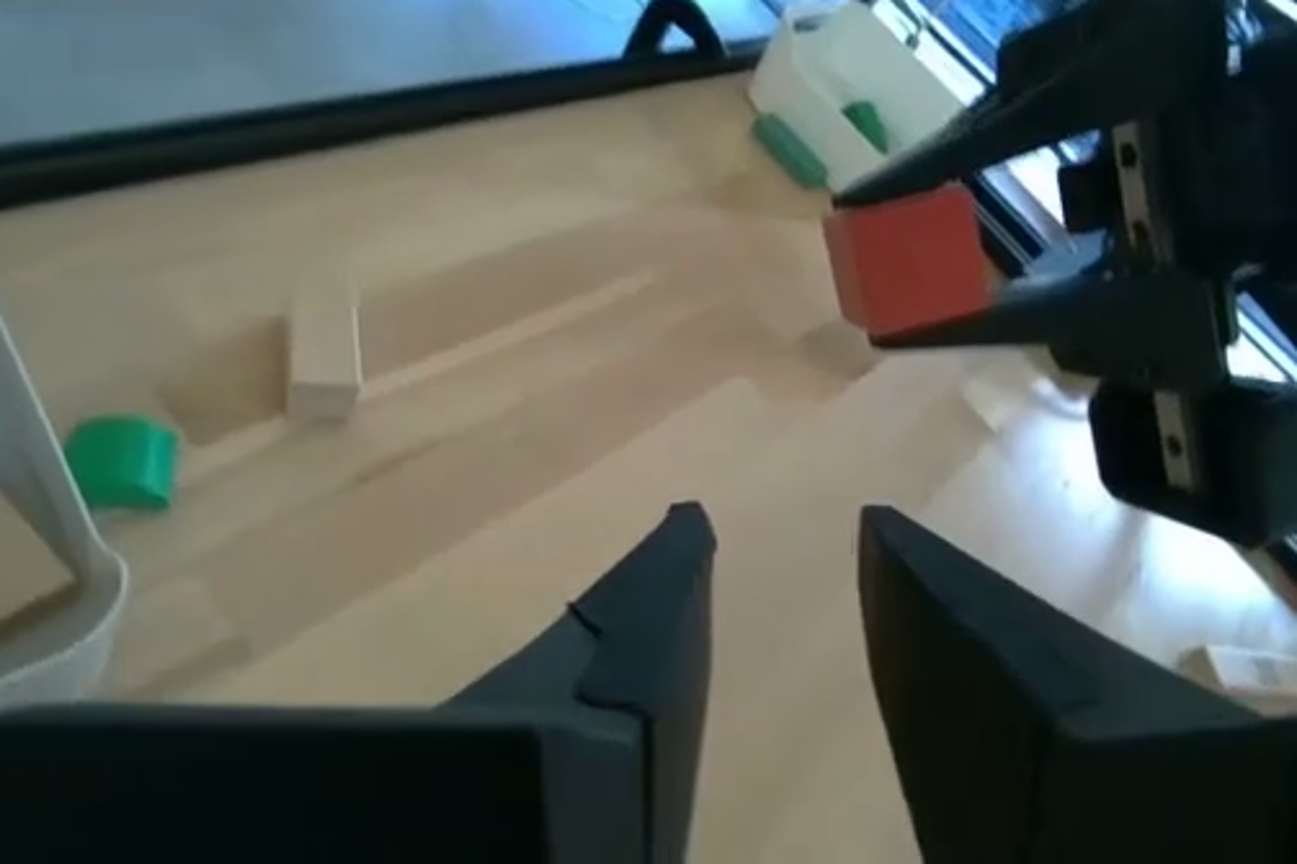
The held cube at (911, 261): how wide in millimetres? Number only.
=> 36
distance camera the held cube at (911, 261)
Use millimetres. Number only.
=> 198
